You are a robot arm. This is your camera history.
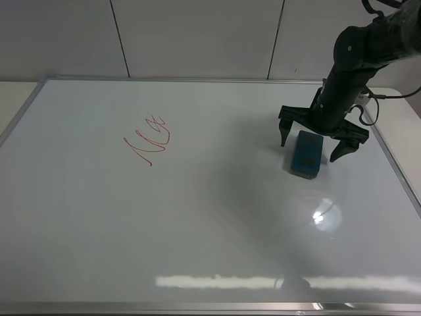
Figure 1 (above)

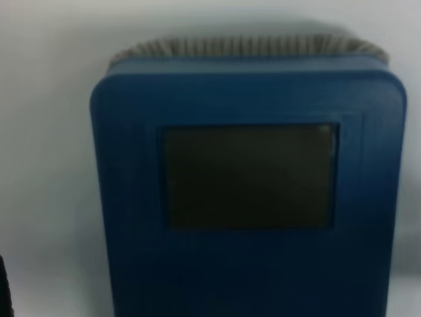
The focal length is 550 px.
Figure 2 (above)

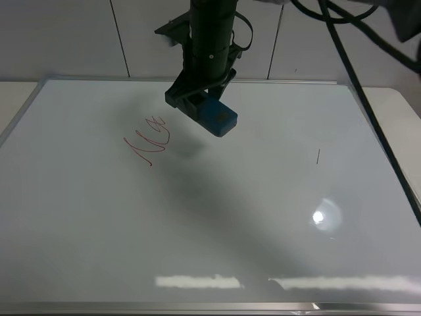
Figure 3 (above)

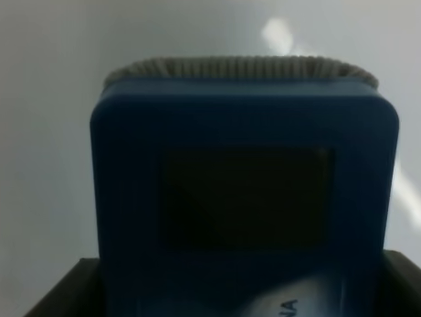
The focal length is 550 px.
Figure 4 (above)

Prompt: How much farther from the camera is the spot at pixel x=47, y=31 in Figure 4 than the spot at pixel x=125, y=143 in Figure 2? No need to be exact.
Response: 12 centimetres

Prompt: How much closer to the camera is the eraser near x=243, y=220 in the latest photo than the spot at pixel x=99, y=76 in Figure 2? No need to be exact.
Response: 3 centimetres

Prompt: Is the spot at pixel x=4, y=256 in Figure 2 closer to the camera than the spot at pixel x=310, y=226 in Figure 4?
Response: no

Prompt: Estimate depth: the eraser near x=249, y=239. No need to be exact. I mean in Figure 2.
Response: about 11 centimetres

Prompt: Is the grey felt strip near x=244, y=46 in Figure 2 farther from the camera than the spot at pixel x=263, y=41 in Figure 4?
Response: no

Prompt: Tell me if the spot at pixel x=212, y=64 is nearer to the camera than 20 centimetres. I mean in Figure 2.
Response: yes

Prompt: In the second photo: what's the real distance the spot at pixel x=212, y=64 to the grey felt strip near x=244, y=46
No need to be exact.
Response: about 2 centimetres

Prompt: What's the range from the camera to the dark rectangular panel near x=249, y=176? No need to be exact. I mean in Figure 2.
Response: about 10 centimetres

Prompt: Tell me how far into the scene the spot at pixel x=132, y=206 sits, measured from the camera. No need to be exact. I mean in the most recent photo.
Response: about 10 centimetres

